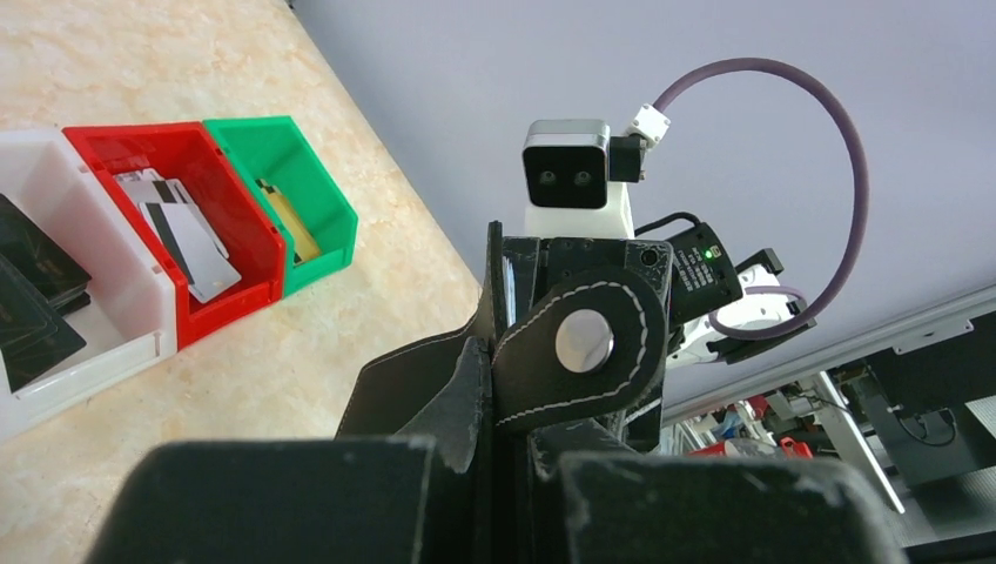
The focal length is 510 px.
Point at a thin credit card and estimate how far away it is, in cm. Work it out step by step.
Position in the image: (46, 264)
Edge pixels: (17, 268), (46, 236)
Size in the image = √((46 - 17)² + (268 - 236)²) = 43 px
Actual size ≈ 3.0 cm
Distance from the camera = focal length × actual size / size in the image = 510 × 3.0 / 43 = 35.6 cm
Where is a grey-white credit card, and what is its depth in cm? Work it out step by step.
Position in the image: (213, 275)
Edge pixels: (161, 203), (221, 293)
Size in the image = √((221 - 161)² + (293 - 203)²) = 108 px
Actual size ≈ 9.9 cm
Distance from the camera = focal length × actual size / size in the image = 510 × 9.9 / 108 = 46.8 cm
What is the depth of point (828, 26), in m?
0.684
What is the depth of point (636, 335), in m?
0.070
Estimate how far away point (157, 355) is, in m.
0.396
